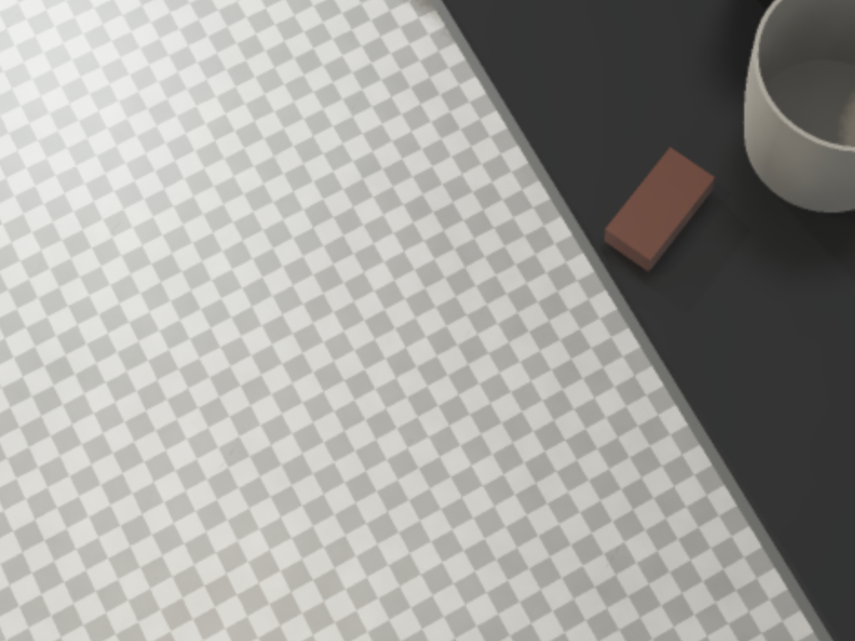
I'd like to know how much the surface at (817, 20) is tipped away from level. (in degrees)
87°.
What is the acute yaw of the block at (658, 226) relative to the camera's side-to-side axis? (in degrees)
52°.
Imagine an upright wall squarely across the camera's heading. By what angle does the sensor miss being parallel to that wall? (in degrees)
71°.
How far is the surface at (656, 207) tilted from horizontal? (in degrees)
0°.
